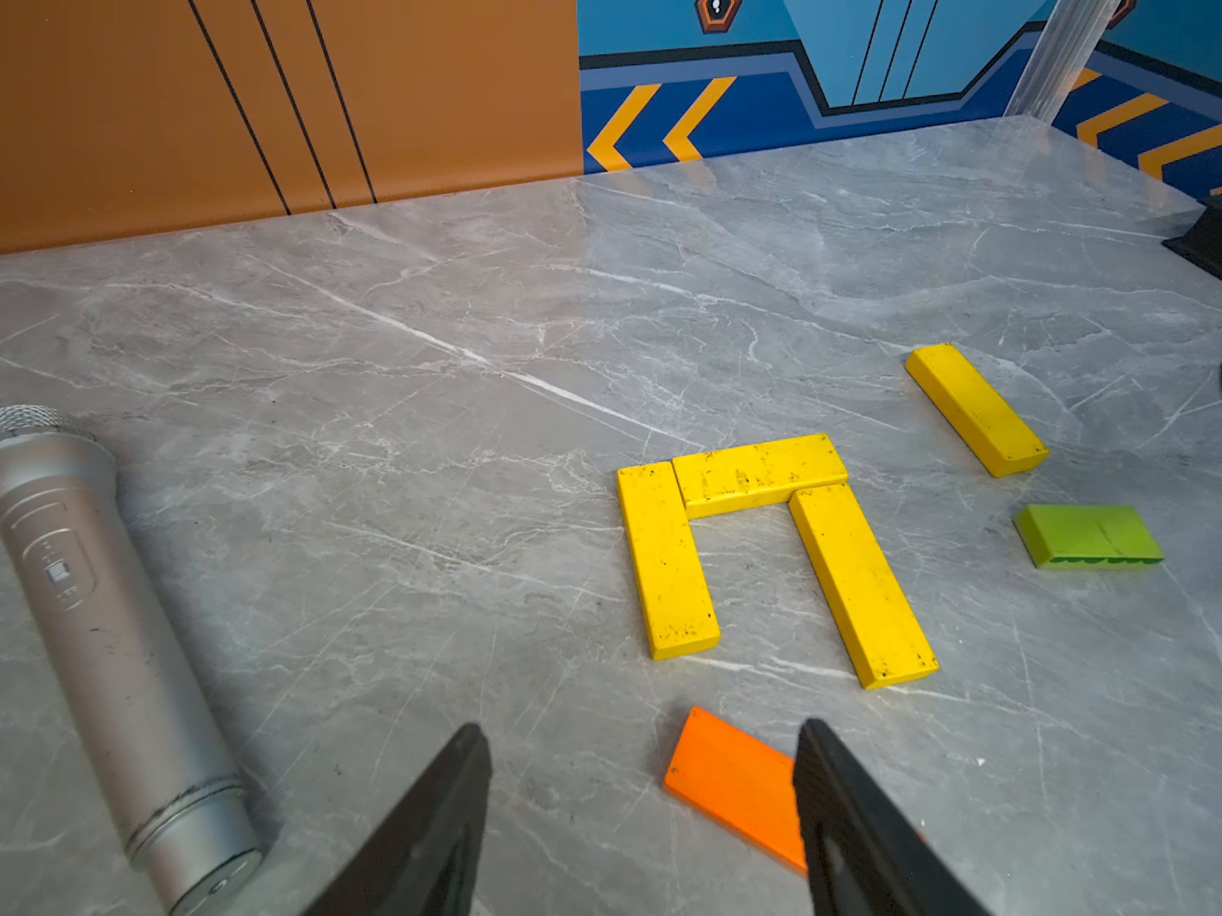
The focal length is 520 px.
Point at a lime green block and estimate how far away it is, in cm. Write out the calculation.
Position in the image: (1071, 535)
Opposite edges: (1021, 537), (1151, 537)
Apparent size = 1151 − 1021 = 130 px
True size ≈ 6.3 cm
Distance = focal length × true size ÷ apparent size = 520 × 6.3 ÷ 130 = 25.2 cm
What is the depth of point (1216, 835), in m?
0.198
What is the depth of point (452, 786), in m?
0.075
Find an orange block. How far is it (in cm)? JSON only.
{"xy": [726, 773], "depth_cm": 19.1}
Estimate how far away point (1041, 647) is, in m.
0.240
